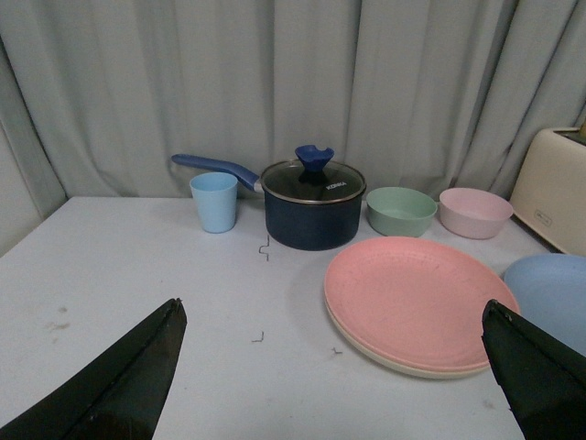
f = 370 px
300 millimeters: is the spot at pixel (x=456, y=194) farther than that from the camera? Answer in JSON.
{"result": true}

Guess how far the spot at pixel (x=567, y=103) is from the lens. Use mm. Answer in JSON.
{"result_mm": 598}

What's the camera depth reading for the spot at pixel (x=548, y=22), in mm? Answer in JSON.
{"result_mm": 532}

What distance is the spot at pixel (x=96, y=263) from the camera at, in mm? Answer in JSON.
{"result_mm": 541}

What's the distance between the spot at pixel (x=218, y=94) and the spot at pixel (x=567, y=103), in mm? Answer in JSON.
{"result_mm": 573}

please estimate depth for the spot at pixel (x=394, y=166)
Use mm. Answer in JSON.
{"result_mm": 665}

